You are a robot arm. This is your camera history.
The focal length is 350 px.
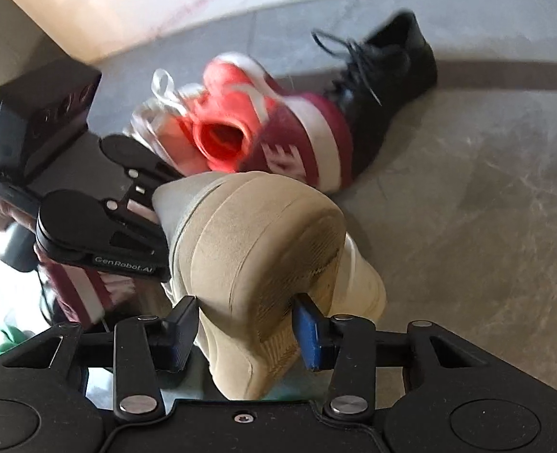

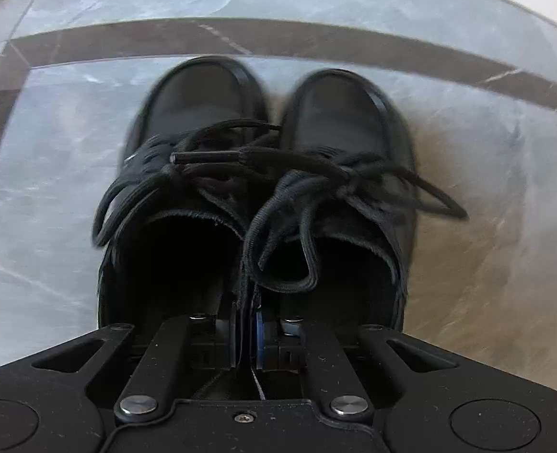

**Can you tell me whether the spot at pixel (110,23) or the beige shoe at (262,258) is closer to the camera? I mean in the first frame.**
the beige shoe at (262,258)

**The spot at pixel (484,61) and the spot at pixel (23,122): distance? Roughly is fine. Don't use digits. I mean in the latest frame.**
fifty-two centimetres

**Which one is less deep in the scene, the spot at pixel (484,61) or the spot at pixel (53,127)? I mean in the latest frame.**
the spot at pixel (53,127)

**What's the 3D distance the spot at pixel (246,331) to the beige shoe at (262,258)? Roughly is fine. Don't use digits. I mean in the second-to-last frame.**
three centimetres

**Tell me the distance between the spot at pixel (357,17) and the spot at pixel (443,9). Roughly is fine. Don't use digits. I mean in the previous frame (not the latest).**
fifteen centimetres

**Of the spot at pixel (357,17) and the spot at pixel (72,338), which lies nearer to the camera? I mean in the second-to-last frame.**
the spot at pixel (72,338)

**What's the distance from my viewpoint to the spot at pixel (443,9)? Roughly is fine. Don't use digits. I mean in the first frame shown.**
forty-four centimetres

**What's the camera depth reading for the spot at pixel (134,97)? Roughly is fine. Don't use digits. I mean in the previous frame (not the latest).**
fifty-five centimetres

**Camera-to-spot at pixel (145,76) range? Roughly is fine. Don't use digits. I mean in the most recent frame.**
twenty-eight centimetres

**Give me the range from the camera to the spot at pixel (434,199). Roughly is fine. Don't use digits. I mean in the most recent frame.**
twenty-eight centimetres

